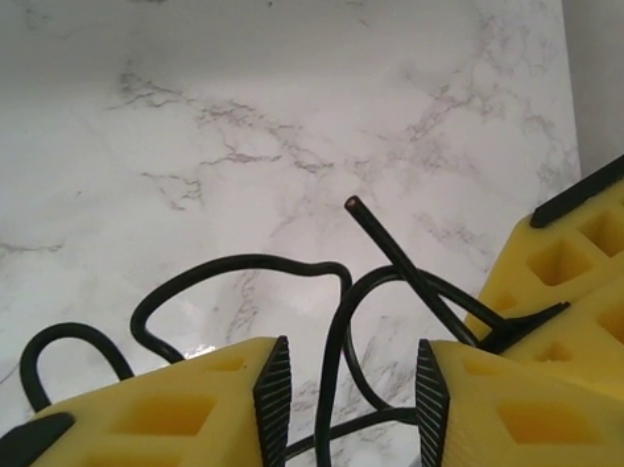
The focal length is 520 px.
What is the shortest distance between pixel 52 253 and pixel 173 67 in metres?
0.089

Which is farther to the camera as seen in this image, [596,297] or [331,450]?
[331,450]

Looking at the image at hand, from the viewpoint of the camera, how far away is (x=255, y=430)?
0.069 metres

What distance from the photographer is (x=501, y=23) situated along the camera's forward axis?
0.450m

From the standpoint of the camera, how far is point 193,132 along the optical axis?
0.740ft

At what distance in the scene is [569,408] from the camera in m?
0.067

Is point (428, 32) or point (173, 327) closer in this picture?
point (173, 327)

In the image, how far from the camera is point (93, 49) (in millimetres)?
195

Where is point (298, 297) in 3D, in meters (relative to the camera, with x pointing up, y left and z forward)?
(-0.033, 0.006, 0.272)

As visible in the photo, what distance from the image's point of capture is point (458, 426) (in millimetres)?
64

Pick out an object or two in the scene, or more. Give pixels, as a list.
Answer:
- black cable (396, 253)

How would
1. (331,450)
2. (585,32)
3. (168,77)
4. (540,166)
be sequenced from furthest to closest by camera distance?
(585,32), (540,166), (331,450), (168,77)

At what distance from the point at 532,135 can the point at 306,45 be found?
1.044ft

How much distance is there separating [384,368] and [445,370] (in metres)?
0.257

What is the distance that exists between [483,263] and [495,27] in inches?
8.29

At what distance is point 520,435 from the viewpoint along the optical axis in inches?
2.89

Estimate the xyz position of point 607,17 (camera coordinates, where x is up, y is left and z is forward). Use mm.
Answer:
(269, -368, 599)

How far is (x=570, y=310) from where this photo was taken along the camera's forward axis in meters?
0.091
